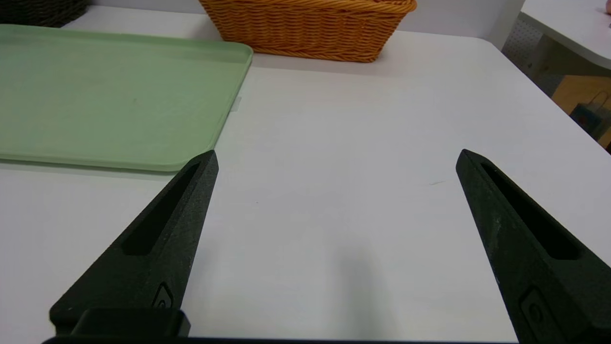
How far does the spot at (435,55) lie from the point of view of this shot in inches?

19.4

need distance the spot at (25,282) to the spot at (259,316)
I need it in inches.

5.6

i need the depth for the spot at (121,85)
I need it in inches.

14.1

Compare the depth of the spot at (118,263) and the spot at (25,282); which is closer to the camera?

spot at (118,263)

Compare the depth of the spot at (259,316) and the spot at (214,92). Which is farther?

spot at (214,92)

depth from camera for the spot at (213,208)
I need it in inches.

9.3

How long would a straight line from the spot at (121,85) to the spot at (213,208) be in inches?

8.8

